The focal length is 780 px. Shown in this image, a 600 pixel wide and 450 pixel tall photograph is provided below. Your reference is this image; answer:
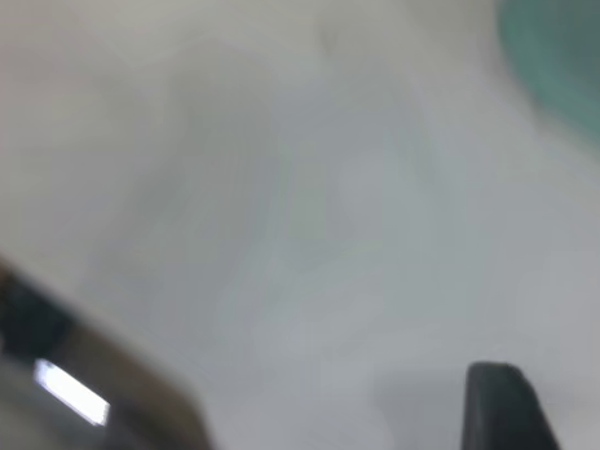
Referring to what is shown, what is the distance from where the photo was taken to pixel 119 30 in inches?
20.87

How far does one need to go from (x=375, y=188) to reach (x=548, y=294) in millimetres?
122

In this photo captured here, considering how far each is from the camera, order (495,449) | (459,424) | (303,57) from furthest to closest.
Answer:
1. (303,57)
2. (459,424)
3. (495,449)

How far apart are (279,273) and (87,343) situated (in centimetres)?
12.7

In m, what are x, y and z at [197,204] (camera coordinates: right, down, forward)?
(-0.066, -0.013, 0.500)

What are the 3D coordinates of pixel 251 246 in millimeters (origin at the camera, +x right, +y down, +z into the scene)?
(-30, 13, 492)

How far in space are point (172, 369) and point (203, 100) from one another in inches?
6.87

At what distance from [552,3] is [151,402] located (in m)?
0.354

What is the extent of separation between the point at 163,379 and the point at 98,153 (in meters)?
0.153

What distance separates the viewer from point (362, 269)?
1.587ft

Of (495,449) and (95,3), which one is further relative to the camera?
(95,3)

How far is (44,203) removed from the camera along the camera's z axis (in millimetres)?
508

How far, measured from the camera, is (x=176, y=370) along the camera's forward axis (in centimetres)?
48.0

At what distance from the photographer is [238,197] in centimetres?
49.9

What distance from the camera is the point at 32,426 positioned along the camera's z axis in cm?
47.9

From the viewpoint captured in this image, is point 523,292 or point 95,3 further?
point 95,3

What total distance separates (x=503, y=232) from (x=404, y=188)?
0.066 meters

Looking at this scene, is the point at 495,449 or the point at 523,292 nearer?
the point at 495,449

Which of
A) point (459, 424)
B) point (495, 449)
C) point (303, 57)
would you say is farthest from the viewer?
point (303, 57)

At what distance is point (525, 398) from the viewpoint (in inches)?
4.45

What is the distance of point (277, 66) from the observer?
0.517 metres

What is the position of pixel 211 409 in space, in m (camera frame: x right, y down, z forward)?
(-0.053, 0.111, 0.473)

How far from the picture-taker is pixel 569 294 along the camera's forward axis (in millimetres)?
472
